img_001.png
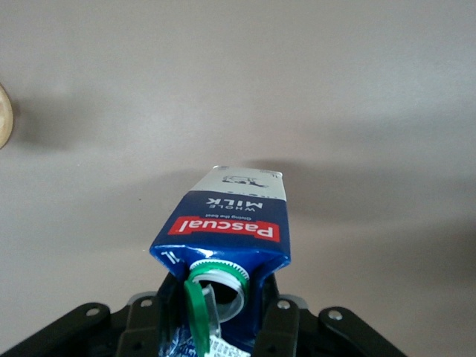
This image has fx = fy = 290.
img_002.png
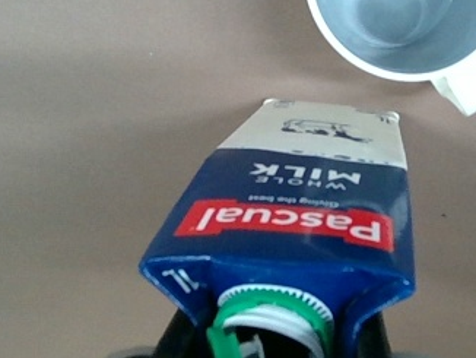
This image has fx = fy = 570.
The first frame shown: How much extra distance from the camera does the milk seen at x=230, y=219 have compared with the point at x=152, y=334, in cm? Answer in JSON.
{"value_cm": 6.9}

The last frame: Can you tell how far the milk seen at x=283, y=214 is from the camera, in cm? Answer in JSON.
{"value_cm": 15.0}

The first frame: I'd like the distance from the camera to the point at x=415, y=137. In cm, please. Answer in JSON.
{"value_cm": 39.6}

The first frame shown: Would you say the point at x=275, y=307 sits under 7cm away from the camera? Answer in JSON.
{"value": false}

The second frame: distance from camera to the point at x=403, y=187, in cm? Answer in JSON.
{"value_cm": 17.1}

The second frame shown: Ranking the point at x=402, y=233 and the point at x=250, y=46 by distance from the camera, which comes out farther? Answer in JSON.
{"value": "point at x=250, y=46"}

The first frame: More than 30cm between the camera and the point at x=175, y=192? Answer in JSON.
{"value": true}

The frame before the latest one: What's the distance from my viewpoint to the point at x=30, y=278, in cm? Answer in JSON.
{"value_cm": 47.3}

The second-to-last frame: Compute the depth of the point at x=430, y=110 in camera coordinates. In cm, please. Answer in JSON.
{"value_cm": 38.9}

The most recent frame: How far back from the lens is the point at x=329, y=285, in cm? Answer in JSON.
{"value_cm": 13.1}

